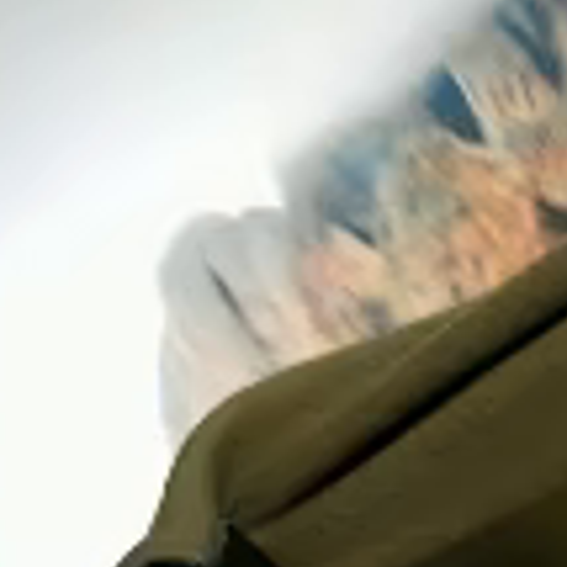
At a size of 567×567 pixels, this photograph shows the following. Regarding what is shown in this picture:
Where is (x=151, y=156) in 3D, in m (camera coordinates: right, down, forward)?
(-0.070, -0.067, 0.678)

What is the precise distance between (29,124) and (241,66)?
0.421 feet

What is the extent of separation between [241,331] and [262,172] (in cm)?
8.7

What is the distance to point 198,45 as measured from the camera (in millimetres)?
697

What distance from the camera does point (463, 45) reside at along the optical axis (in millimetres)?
632

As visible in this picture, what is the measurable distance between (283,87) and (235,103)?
2.7 cm

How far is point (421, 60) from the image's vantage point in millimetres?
639

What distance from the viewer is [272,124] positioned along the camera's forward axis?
658 mm

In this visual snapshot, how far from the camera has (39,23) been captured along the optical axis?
74.5 centimetres

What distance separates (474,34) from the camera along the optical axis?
2.075ft

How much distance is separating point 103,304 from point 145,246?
0.037 metres

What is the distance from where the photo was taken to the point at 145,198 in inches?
26.33

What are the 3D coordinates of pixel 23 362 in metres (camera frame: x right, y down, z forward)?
(-0.135, 0.041, 0.654)

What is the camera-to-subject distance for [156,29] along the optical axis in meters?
0.712

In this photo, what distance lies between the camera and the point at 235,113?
2.197ft

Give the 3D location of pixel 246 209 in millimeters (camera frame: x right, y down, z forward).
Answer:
(-19, -37, 642)

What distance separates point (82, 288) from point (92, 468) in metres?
0.100

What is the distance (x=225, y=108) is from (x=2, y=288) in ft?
0.499
